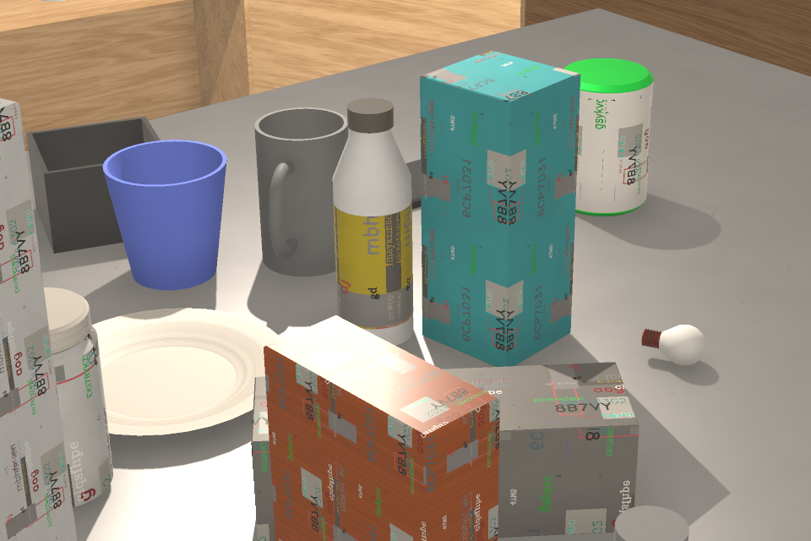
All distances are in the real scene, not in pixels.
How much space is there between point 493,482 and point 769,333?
18.18 inches

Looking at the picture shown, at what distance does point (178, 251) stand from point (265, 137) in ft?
0.337

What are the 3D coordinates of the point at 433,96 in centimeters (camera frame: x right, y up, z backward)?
(1.8, 10.9, -96.2)

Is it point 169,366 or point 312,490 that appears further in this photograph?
point 169,366

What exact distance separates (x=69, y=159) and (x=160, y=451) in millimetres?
396

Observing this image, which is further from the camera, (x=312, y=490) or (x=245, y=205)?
(x=245, y=205)

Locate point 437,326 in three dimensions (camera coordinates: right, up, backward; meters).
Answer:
(0.021, -0.038, -1.033)

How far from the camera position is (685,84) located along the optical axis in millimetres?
1499

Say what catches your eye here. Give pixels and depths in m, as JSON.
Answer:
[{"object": "cup", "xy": [169, 214], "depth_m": 1.078}, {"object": "box", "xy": [498, 204], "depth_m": 0.955}]

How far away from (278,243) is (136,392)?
16.6cm

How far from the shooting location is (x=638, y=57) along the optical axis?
5.177 ft

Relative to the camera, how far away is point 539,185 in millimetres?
967

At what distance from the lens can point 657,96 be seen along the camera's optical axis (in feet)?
4.822

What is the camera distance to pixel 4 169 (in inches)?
25.32

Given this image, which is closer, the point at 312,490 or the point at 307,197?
the point at 312,490

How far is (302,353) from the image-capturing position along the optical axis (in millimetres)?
655

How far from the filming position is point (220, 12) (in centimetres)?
205.8

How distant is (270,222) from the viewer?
1.076 metres
